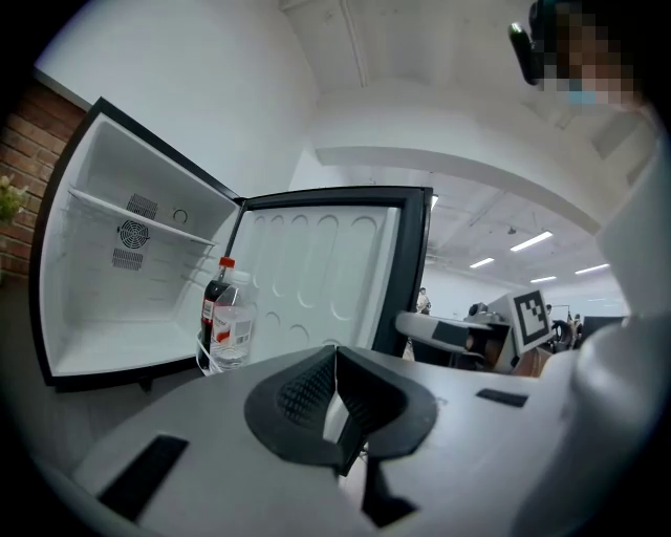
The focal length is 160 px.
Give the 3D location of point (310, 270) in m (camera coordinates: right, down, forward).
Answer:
(-0.034, 0.004, 0.224)

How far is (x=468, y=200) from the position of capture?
243.2 cm

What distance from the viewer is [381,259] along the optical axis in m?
0.19

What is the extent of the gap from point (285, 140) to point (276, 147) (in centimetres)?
15.4

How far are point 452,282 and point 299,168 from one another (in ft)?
17.43

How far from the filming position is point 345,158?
4.083 ft

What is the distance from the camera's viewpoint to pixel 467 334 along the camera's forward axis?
120mm

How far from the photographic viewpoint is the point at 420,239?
0.580 feet

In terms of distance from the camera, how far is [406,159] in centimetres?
107.0

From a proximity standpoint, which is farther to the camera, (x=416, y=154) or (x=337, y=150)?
(x=337, y=150)

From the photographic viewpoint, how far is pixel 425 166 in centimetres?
106.1

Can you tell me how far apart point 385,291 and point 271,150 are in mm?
1363

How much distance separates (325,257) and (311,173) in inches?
51.55

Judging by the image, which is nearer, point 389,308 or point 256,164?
point 389,308

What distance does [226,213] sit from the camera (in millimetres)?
375

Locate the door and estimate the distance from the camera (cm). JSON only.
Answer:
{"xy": [325, 274], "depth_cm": 22.0}

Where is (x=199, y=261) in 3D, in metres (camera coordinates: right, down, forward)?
(-0.395, -0.016, 0.382)

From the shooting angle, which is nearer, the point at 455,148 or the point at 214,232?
the point at 214,232
